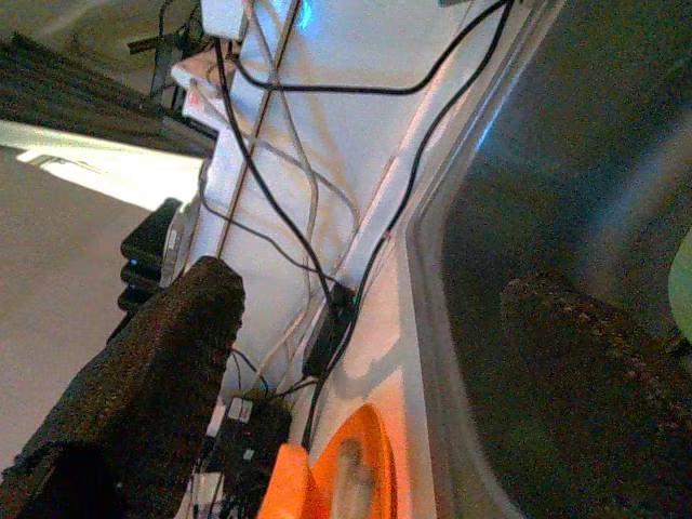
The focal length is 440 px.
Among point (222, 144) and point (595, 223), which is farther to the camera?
point (222, 144)

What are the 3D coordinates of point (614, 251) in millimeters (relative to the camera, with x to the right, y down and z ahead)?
(251, -4, 398)

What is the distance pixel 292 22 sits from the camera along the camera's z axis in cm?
43.9

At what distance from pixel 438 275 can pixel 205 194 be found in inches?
12.28

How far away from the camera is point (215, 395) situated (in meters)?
0.081

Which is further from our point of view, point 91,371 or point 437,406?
point 437,406

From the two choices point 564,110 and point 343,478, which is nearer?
point 343,478

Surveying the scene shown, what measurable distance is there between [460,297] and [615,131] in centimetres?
21.1

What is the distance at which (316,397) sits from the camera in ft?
1.887

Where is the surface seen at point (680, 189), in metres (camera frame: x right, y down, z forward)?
(0.286, -0.057, 0.364)

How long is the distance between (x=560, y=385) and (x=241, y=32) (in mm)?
440

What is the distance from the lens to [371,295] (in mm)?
550

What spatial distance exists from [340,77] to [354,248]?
22.1 cm

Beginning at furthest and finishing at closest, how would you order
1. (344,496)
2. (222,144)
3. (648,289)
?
1. (222,144)
2. (648,289)
3. (344,496)

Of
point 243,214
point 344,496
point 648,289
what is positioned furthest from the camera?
point 243,214

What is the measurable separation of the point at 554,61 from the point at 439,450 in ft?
1.076

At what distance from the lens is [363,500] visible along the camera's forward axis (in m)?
0.277

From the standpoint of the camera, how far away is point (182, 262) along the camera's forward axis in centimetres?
57.6

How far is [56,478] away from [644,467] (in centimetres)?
7.9

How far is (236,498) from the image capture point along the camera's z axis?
2.201 feet

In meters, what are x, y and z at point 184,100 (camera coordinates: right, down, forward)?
(-0.204, -0.198, 0.545)

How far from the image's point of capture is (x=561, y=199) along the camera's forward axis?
41.2 cm

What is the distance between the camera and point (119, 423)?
59 mm
